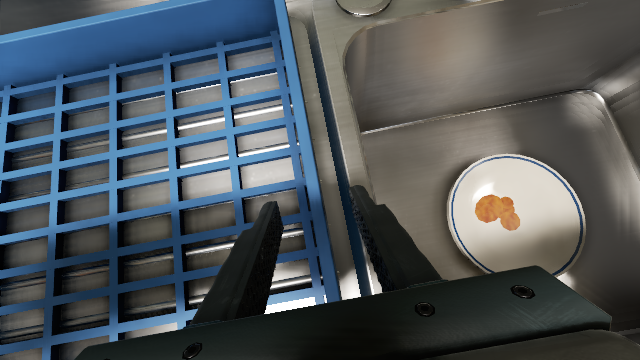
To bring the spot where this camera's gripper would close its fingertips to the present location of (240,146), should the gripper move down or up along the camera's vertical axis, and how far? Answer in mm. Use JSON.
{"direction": "up", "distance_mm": 57}

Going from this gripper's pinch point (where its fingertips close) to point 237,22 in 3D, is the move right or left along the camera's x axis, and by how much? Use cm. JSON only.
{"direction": "left", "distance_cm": 8.4}

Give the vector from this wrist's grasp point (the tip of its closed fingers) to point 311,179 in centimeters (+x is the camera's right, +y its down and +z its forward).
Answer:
(-0.3, -2.2, 0.3)

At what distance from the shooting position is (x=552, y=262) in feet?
1.567

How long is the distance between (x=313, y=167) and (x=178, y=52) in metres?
0.231

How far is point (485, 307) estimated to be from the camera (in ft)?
0.208

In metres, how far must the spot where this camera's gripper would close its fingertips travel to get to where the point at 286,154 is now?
0.085

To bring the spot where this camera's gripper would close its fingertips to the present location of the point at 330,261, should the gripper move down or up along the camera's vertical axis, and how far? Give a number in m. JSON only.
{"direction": "down", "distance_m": 0.038}

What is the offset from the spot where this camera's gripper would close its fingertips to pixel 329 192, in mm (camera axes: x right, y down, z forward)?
(13, -9, 63)

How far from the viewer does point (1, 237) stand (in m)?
0.270

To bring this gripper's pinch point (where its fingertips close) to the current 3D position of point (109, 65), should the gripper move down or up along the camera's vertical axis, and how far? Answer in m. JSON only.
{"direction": "up", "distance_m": 0.153}

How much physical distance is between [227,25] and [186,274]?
0.257 metres

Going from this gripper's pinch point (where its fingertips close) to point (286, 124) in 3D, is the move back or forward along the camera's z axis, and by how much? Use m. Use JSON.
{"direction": "forward", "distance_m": 0.072}

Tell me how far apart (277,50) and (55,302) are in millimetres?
331

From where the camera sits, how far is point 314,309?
0.239 feet

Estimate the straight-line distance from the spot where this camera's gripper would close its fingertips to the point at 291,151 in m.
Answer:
0.086

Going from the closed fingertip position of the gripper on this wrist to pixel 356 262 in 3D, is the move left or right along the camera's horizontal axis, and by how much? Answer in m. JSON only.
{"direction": "right", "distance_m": 0.037}

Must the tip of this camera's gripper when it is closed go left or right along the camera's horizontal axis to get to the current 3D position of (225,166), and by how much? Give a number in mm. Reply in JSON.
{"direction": "left", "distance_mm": 92}

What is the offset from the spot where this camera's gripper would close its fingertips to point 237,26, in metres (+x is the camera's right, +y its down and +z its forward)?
(-0.086, -0.187, 0.084)

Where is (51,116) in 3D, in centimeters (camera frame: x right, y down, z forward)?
(-30.4, -7.2, 30.5)
